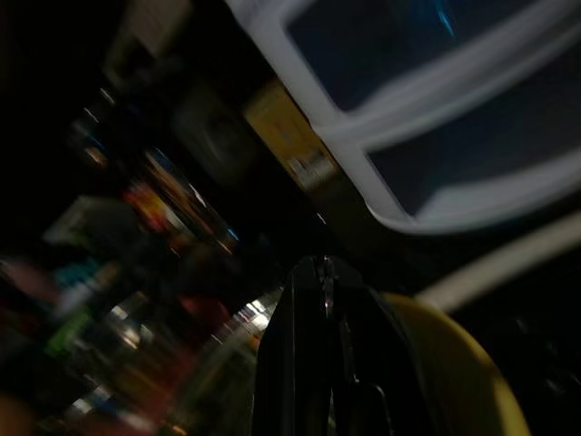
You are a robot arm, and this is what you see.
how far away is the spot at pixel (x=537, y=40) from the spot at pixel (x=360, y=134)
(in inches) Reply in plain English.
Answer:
Roughly 4.7 in.
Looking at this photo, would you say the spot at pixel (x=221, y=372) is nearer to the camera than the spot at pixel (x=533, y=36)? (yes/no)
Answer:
no
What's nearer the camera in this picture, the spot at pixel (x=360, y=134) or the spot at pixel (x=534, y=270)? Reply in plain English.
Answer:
The spot at pixel (x=534, y=270), it seems.
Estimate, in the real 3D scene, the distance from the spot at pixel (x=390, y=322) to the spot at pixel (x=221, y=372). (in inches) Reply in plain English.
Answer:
roughly 8.0 in
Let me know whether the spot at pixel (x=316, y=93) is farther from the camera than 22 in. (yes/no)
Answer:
no
